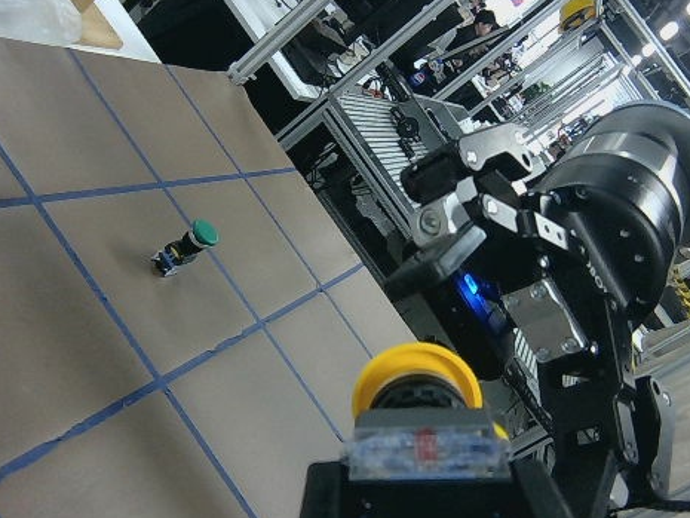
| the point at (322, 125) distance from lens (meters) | 2.087 |
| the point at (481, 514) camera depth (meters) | 0.137 |
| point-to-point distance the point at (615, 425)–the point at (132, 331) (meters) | 0.600 |
